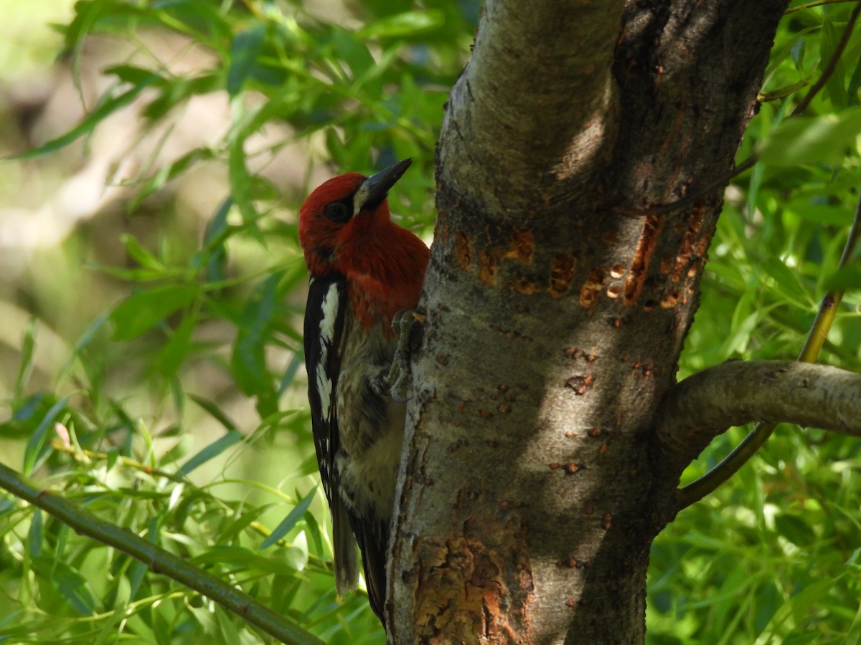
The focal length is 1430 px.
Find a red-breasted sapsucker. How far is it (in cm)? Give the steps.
Position in the image: (357, 358)
Edges: (354, 173), (382, 616)
Span in the image = √((382 - 354)² + (616 - 173)²) = 444 px
True span ≈ 20.6 cm
Depth = focal length · true span / span in the image = 1430 · 20.6 / 444 = 66.3 cm
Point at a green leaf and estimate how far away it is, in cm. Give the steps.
Position in the image: (90, 119)
Edges: (13, 158), (158, 77)
Span in the image = √((158 - 13)² + (158 - 77)²) = 166 px
True span ≈ 6.8 cm
Depth = focal length · true span / span in the image = 1430 · 6.8 / 166 = 58.6 cm
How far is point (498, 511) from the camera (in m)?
0.447
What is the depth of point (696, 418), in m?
0.436
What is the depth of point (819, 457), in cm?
58.0
